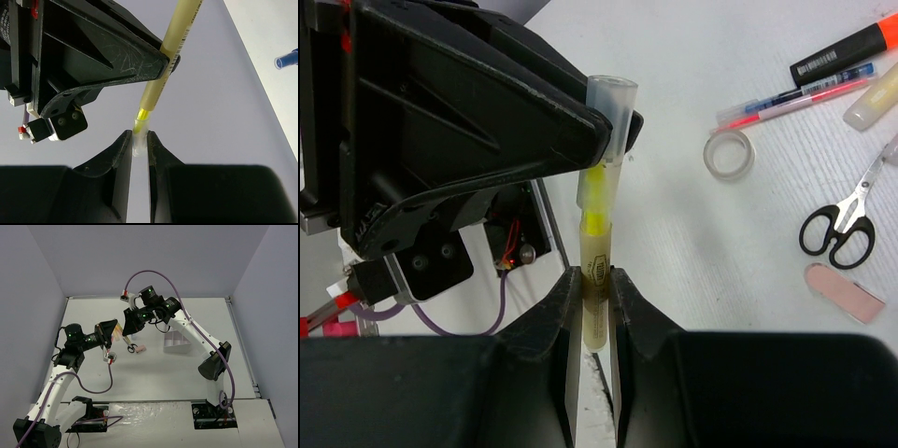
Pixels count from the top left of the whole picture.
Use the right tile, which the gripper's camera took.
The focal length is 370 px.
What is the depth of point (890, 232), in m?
0.320
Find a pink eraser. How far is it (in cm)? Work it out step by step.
Position in the image: (845, 291)
Opposite edges: (834, 302), (849, 281)
Apparent span = √((849 − 834)² + (302 − 281)²) = 26 px
Real span ≈ 2.3 cm
Depth = focal length × real span / apparent span = 370 × 2.3 / 26 = 32.7 cm
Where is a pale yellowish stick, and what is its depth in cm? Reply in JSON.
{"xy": [874, 104], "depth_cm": 32.2}
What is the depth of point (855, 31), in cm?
34.0
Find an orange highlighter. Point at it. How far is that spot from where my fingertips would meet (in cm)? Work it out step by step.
Where the fingertips would meet: pixel (595, 274), depth ≈ 14.9 cm
Orange highlighter: pixel (853, 51), depth ≈ 32.9 cm
Ahead = object depth − fingertip depth = 32.9 − 14.9 = 18.0 cm
Right of the fingertips ≈ 23.2 cm
Down from the fingertips ≈ -17.5 cm
Total distance = √(ahead² + right² + down²) = √(18.0² + 23.2² + (-17.5)²) = 34.2 cm
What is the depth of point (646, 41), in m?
0.456
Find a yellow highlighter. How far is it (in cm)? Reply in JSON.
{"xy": [597, 253], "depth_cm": 12.7}
